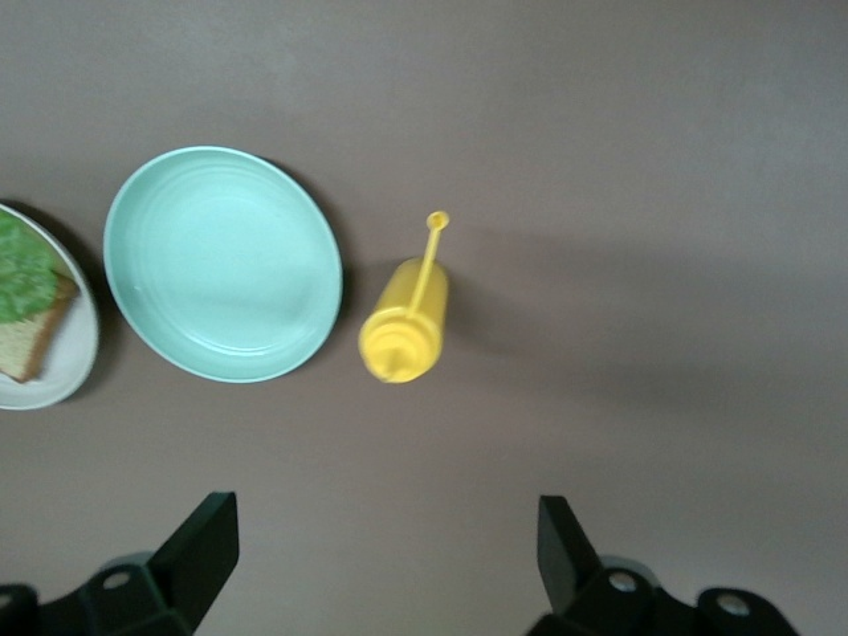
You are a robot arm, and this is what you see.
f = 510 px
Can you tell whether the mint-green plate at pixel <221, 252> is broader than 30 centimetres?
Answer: No
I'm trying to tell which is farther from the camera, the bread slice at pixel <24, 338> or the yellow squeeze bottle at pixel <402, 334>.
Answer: It's the bread slice.
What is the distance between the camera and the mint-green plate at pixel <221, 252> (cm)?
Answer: Roughly 43.6 centimetres from the viewpoint.
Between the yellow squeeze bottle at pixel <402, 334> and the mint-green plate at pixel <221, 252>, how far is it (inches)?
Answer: My estimate is 8.8 inches.
